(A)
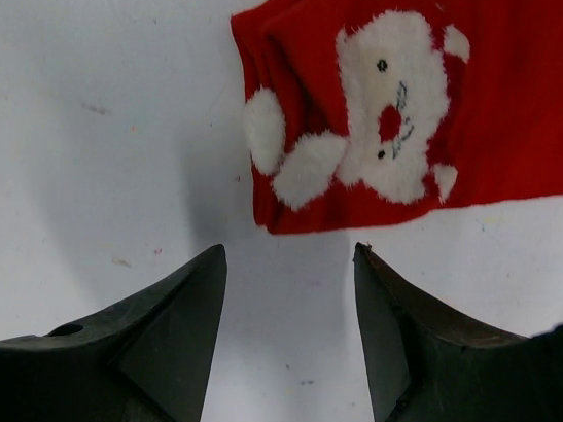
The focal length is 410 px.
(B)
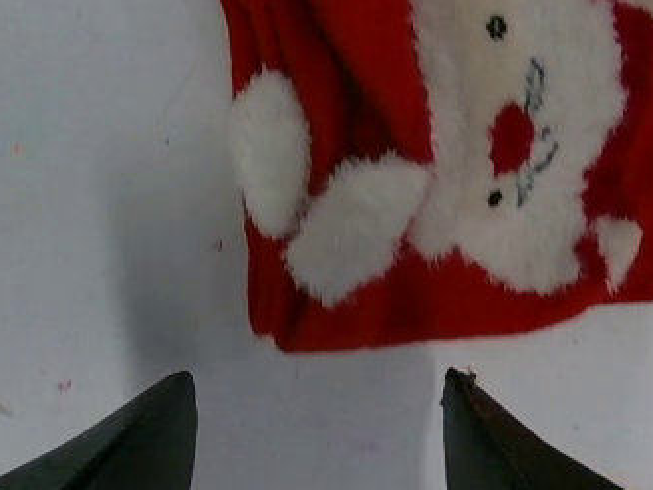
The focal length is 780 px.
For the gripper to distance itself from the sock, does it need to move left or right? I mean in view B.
left
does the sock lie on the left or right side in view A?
right
